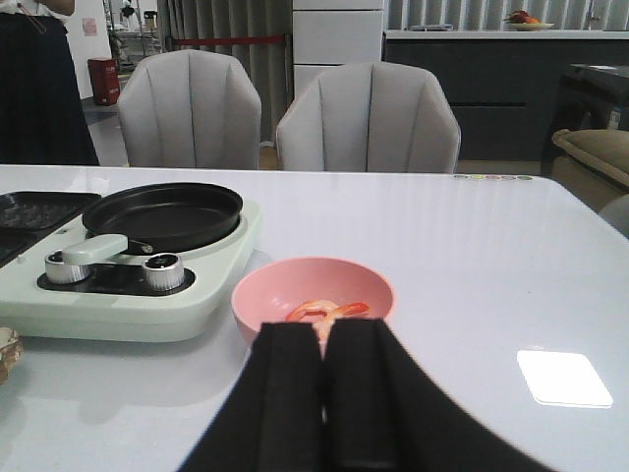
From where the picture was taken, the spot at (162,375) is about 0.391 m away.
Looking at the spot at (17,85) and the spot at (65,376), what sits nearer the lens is the spot at (65,376).
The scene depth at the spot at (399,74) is 1.320 m.
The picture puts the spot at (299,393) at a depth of 0.087 m.
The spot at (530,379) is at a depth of 0.390 m.
